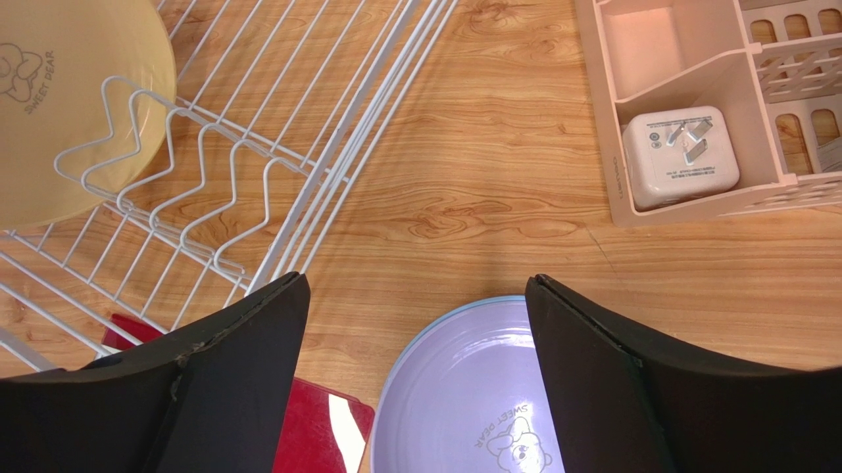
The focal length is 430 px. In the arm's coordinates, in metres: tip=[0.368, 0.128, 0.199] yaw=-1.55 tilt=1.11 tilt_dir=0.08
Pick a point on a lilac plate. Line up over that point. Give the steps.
Lilac plate: pixel (463, 421)
Spot straight below the gripper: (449, 309)
Gap right in the picture ≈ 0.008 m
Gap up in the picture ≈ -0.079 m
Picture right, in the arm's axes = (cos(yaw), sin(yaw)) = (cos(-1.55), sin(-1.55)) = (0.021, -1.000)
Picture up, in the arm's axes = (-sin(yaw), cos(yaw)) = (1.000, 0.021)
Move = gap right × picture right + gap up × picture up = 0.008 × (0.021, -1.000) + (-0.079) × (1.000, 0.021) = (-0.079, -0.010) m
New position = tip + move = (0.368, 0.128) + (-0.079, -0.010) = (0.289, 0.118) m
Distance to move = √((-0.079)² + (-0.010)²) = 0.080 m
Already lined up (within 0.02 m)? 0.080 ≥ 0.02, so no
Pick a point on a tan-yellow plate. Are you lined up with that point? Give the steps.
Tan-yellow plate: pixel (74, 43)
Spot straight below the gripper: (449, 309)
Gap right in the picture ≈ -0.248 m
Gap up in the picture ≈ 0.180 m
Picture right, in the arm's axes = (cos(yaw), sin(yaw)) = (cos(-1.55), sin(-1.55)) = (0.021, -1.000)
Picture up, in the arm's axes = (-sin(yaw), cos(yaw)) = (1.000, 0.021)
Move = gap right × picture right + gap up × picture up = -0.248 × (0.021, -1.000) + 0.180 × (1.000, 0.021) = (0.175, 0.252) m
New position = tip + move = (0.368, 0.128) + (0.175, 0.252) = (0.543, 0.380) m
Distance to move = √(0.175² + 0.252²) = 0.307 m
Lined up (within 0.02 m)? 0.307 ≥ 0.02, so no
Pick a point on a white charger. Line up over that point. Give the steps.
White charger: pixel (676, 140)
Spot straight below the gripper: (449, 309)
Gap right in the picture ≈ 0.150 m
Gap up in the picture ≈ 0.100 m
Picture right, in the arm's axes = (cos(yaw), sin(yaw)) = (cos(-1.55), sin(-1.55)) = (0.021, -1.000)
Picture up, in the arm's axes = (-sin(yaw), cos(yaw)) = (1.000, 0.021)
Move = gap right × picture right + gap up × picture up = 0.150 × (0.021, -1.000) + 0.100 × (1.000, 0.021) = (0.103, -0.148) m
New position = tip + move = (0.368, 0.128) + (0.103, -0.148) = (0.471, -0.020) m
Distance to move = √(0.103² + (-0.148)²) = 0.180 m
Already lined up (within 0.02 m)? 0.180 ≥ 0.02, so no
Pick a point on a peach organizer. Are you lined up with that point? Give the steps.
Peach organizer: pixel (676, 56)
Spot straight below the gripper: (449, 309)
Gap right in the picture ≈ 0.175 m
Gap up in the picture ≈ 0.180 m
Picture right, in the arm's axes = (cos(yaw), sin(yaw)) = (cos(-1.55), sin(-1.55)) = (0.021, -1.000)
Picture up, in the arm's axes = (-sin(yaw), cos(yaw)) = (1.000, 0.021)
Move = gap right × picture right + gap up × picture up = 0.175 × (0.021, -1.000) + 0.180 × (1.000, 0.021) = (0.184, -0.171) m
New position = tip + move = (0.368, 0.128) + (0.184, -0.171) = (0.552, -0.043) m
Distance to move = √(0.184² + (-0.171)²) = 0.251 m
Lined up (within 0.02 m)? 0.251 ≥ 0.02, so no
